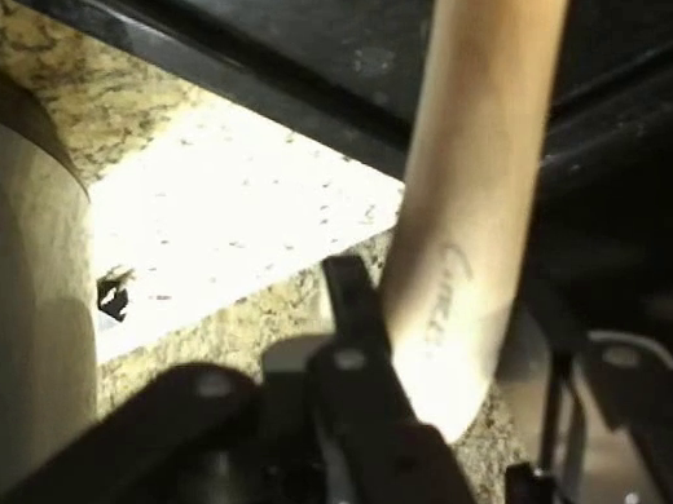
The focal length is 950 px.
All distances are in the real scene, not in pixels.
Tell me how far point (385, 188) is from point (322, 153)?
0.054 m

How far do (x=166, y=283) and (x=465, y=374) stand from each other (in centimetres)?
43.5

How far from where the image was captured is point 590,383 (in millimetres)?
127

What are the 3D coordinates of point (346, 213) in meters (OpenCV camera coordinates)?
(0.005, -0.021, 0.523)

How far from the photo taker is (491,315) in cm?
15.7

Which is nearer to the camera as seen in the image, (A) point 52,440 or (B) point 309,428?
(B) point 309,428

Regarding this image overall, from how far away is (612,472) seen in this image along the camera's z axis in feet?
0.377

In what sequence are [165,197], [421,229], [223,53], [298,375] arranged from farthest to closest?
[165,197]
[223,53]
[421,229]
[298,375]

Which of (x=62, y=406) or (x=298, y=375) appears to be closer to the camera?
(x=298, y=375)

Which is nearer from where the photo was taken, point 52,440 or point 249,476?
point 249,476

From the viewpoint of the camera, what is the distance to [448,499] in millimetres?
94

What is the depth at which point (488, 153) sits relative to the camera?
148 millimetres

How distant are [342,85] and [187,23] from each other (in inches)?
2.54

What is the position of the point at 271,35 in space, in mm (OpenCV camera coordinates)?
(-20, -66, 288)

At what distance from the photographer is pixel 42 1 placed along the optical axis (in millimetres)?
247

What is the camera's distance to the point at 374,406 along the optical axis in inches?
4.56

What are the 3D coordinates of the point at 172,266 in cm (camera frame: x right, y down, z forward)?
(-9.7, 0.9, 55.4)

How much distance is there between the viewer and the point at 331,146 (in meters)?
0.334

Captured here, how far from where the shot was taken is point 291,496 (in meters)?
0.122

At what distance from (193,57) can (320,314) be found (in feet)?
0.986

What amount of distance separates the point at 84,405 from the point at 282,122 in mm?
128

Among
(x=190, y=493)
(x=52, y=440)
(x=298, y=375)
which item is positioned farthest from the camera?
(x=52, y=440)

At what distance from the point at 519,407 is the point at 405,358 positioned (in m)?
0.020
